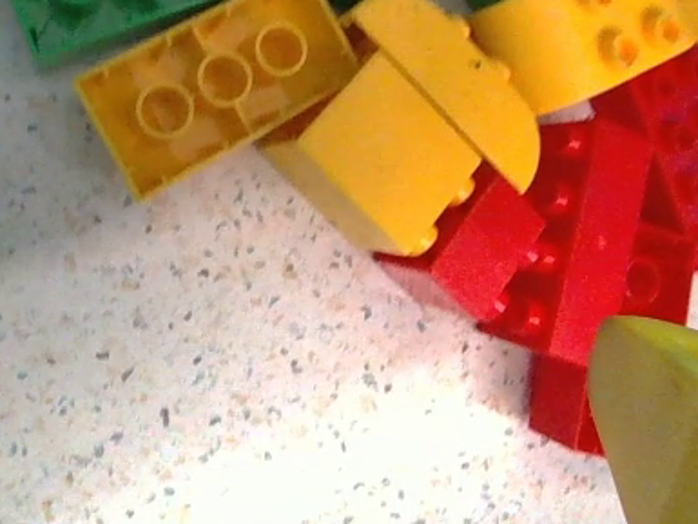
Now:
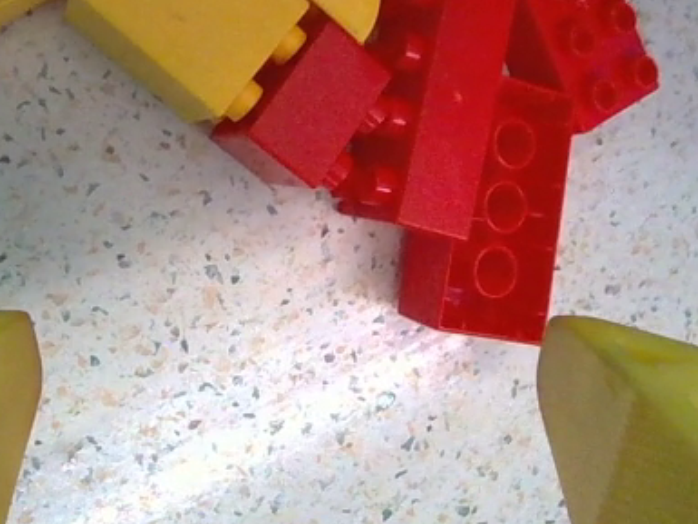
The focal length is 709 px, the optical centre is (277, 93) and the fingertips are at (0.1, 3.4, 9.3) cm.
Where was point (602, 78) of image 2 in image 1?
out of view
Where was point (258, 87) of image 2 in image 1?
[436, 229]
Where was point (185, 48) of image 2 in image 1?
[382, 194]
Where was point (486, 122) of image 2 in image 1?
[624, 265]
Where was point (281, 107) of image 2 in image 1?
[455, 247]
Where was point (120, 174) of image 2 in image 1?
[297, 289]
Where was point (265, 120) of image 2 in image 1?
[442, 258]
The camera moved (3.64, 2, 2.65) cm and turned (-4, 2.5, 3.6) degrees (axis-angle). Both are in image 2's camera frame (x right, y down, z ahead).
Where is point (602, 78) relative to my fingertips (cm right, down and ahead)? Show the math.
Match in image 1: out of view, so can't triangulate
Depth ≈ 18.6 cm
Right of the camera = (x - centre x) * depth / focal length = (602 - 277) * 18.6 / 709 = 8.5 cm
Down from the camera = (y - centre y) * depth / focal length = (78 - 93) * 18.6 / 709 = -0.4 cm
From the fingertips = (right, down, depth) - fingertips = (8.5, -0.4, 18.6) - (0.1, 3.4, 9.3) = (8.4, -3.8, 9.3) cm
Would closing now pinch that exact spot? no
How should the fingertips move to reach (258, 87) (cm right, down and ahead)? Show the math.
Match in image 1: (436, 229)
Lens distortion: small
Corrected for the turn = (436, 229) rotated by (4, -2.5, -3.6) degrees = (409, 168)
Shift in x = 409 - 258 = 151 px
Pixels from centre = 409 - 277 = 132 px
Depth = (focal length * move right - pixels from centre * move ahead) / shift = (709 * 3.64 - 132 * 2.65) / 151 = (2580.76 - 349.8) / 151 = 2230.96 / 151 = 14.8 cm
Right of the camera = (x - centre x) * depth / focal length = (258 - 277) * 14.8 / 709 = -0.4 cm
Down from the camera = (y - centre y) * depth / focal length = (87 - 93) * 14.8 / 709 = -0.1 cm
From the fingertips = (right, down, depth) - fingertips = (-0.4, -0.1, 14.8) - (0.1, 3.4, 9.3) = (-0.5, -3.5, 5.5) cm
Would closing now pinch that exact spot? no
